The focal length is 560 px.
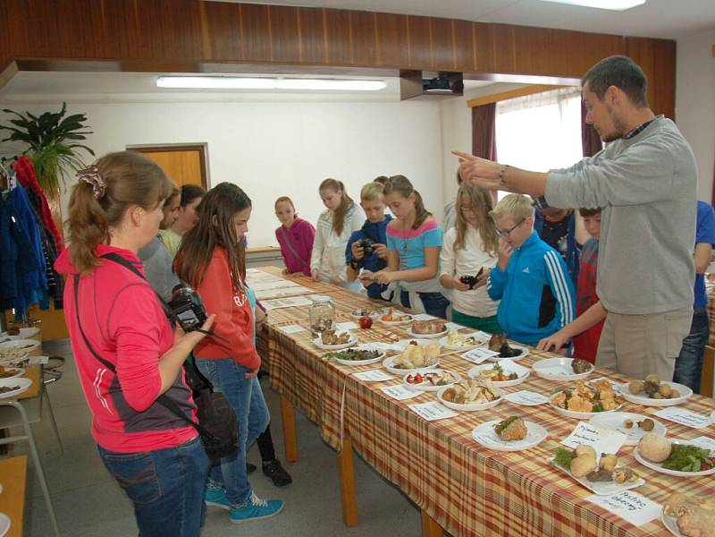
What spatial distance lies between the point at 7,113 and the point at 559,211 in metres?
5.79

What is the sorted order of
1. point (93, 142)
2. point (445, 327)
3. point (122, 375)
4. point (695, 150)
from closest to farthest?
point (122, 375)
point (445, 327)
point (695, 150)
point (93, 142)

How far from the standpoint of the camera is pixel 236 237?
6.91 ft

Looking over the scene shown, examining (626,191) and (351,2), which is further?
(351,2)

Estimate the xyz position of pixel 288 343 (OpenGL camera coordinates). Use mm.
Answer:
(-332, -358, -2695)

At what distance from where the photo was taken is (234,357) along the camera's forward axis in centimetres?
211

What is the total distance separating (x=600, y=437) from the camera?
137cm

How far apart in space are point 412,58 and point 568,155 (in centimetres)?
346

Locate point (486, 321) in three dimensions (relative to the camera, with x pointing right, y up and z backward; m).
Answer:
(0.66, -0.27, -2.86)

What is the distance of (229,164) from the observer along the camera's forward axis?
7.09m

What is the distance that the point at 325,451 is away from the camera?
312cm

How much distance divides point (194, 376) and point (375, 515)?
1.33m

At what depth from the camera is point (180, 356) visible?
132cm

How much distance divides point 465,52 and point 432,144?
420cm

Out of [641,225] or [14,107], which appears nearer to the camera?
[641,225]

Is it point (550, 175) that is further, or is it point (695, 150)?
point (695, 150)

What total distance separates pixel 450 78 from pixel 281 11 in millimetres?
1334

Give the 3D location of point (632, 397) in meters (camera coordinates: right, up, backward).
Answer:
(0.77, -0.36, -1.58)

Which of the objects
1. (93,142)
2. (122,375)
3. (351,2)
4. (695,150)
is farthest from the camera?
(93,142)

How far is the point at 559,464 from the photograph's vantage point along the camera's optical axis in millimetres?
1266

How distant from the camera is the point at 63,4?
9.76ft

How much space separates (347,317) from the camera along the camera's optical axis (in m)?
3.03

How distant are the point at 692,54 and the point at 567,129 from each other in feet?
5.41
